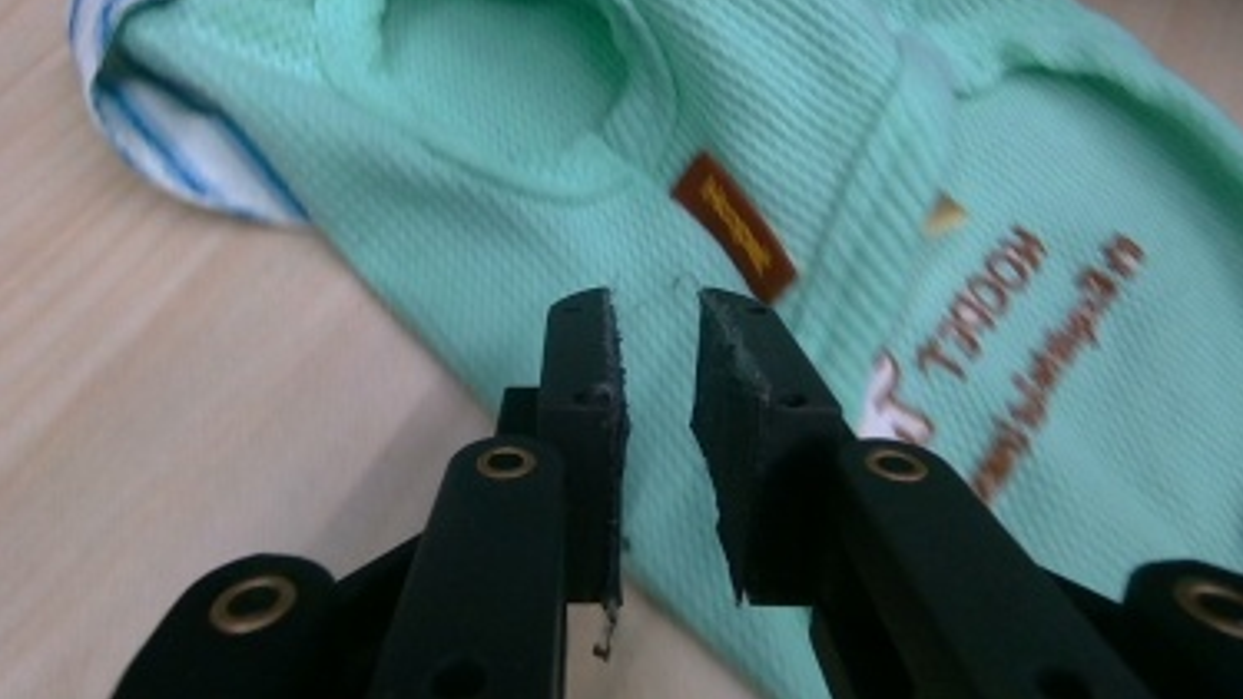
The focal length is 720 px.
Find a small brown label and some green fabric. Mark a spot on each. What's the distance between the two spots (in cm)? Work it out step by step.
Small brown label: pixel (707, 190), depth ≈ 12.2 cm
Green fabric: pixel (478, 67), depth ≈ 13.9 cm
Gap in the image plane ≈ 4.9 cm
Depth gap = 13.9 - 12.2 = 1.7 cm
Distance = √(gap in the image plane² + depth gap²) = √(4.9² + 1.7²) = 5.2 cm
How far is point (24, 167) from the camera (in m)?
0.146
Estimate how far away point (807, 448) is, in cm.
7.4
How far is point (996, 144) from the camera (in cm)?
14.8
